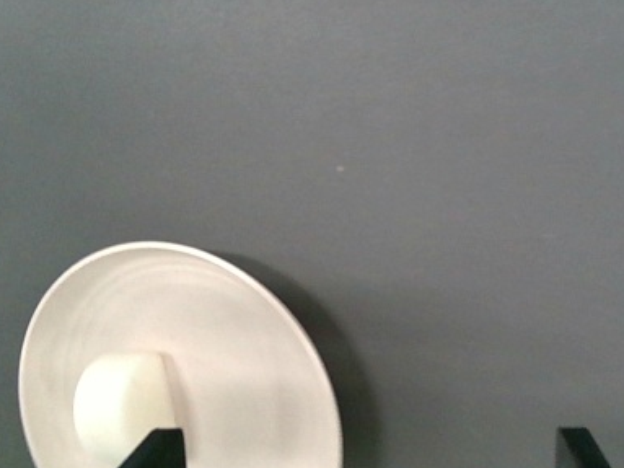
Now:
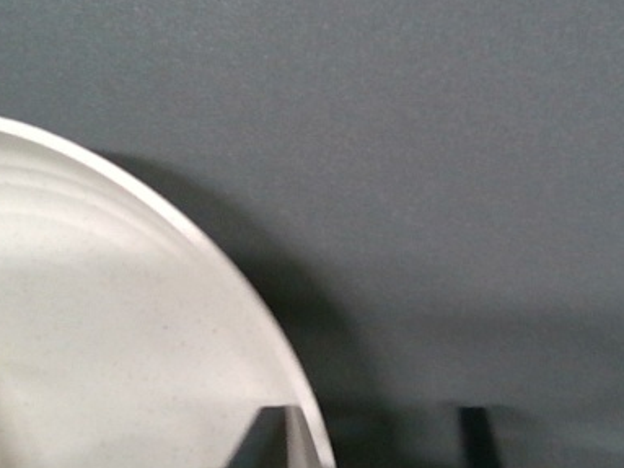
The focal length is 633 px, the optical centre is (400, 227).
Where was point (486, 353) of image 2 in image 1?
[402, 347]
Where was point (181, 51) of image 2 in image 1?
[254, 203]
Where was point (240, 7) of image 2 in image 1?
[280, 183]
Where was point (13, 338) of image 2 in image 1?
[181, 339]
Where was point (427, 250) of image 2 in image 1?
[371, 296]
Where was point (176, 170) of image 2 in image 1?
[254, 258]
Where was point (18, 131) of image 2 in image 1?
[187, 251]
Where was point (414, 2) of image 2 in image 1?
[359, 180]
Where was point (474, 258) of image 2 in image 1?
[394, 300]
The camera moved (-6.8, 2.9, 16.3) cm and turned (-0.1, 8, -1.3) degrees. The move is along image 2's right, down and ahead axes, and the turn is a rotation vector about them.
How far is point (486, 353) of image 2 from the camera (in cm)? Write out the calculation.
Same point in image 1: (402, 347)
Lens distortion: small
With the camera's turn undone = (402, 347) rotated by (0.1, -8, 1.3) degrees = (310, 346)
Shift in x = 310 - 486 = -176 px
Pixels from centre = 310 - 400 = -90 px
Depth = (focal length * move right - pixels from centre * move ahead) / shift = (633 * (-6.8) - (-90) * 16.3) / (-176) = (-4304.4 - (-1467)) / (-176) = -2837.4 / (-176) = 16.1 cm
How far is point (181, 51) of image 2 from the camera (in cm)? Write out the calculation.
Same point in image 1: (254, 203)
Lens distortion: small
With the camera's turn undone = (254, 203) rotated by (0.1, -8, 1.3) degrees = (158, 196)
Shift in y = 196 - 51 = 145 px
Pixels from centre = 196 - 227 = -31 px
Depth = (focal length * move down - pixels from centre * move ahead) / shift = (633 * 2.9 - (-31) * 16.3) / 145 = (1835.7 - (-505.3)) / 145 = 2341 / 145 = 16.1 cm
